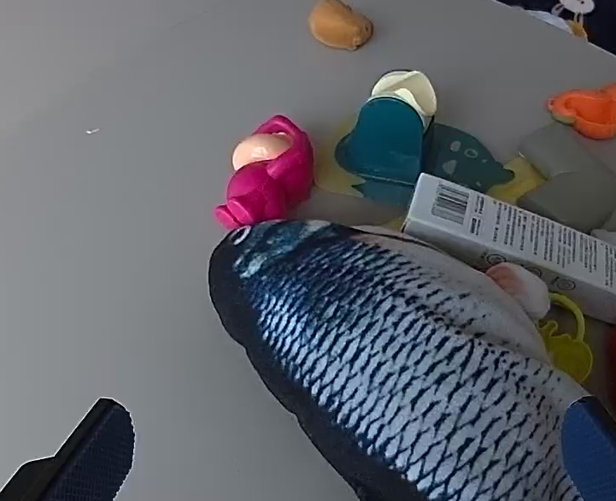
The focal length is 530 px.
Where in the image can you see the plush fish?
(398, 383)

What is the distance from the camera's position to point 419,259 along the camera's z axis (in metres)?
0.181

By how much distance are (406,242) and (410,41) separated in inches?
9.48

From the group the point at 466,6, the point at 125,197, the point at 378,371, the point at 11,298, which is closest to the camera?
the point at 378,371

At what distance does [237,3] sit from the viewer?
0.422m

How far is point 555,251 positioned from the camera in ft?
0.674

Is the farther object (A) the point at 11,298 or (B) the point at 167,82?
(B) the point at 167,82

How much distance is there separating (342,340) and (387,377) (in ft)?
0.065

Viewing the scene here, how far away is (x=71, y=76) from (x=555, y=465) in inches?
15.48

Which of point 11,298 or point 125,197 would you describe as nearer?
point 11,298

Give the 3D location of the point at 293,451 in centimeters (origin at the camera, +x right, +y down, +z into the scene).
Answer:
(-0.7, 7.8, 19.6)

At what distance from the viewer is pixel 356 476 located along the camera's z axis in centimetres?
15.7

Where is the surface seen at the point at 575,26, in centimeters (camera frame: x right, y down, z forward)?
(28.5, -24.8, 48.4)

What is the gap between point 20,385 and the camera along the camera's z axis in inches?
8.51

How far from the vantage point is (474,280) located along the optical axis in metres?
0.174

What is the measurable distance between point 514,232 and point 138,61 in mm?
304

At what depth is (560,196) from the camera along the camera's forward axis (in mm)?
233

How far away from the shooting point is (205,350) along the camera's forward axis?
225 mm
